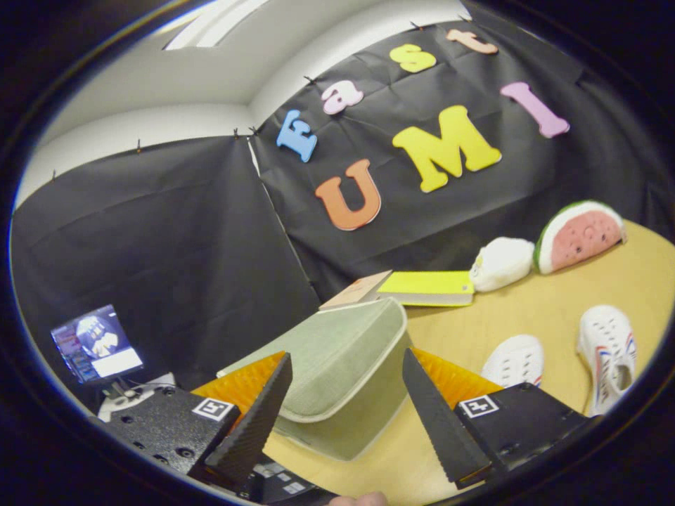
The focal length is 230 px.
From the viewpoint of this photo, the white plush toy at 502,263 is 44.2 cm away.
In camera coordinates, the yellow book at 429,287 has a depth of 57.9 cm.
Pixel 382,386 has a depth from the camera of 23.9 cm.
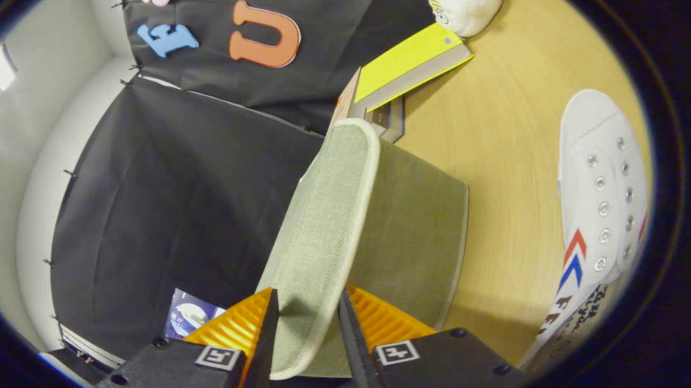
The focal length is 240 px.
From the viewpoint of this photo, pixel 134,142 is 83.7 cm away.
In camera coordinates, the storage box at 416,233 has a depth of 19.3 cm.
Pixel 241,165 has a depth from the camera of 100.2 cm.
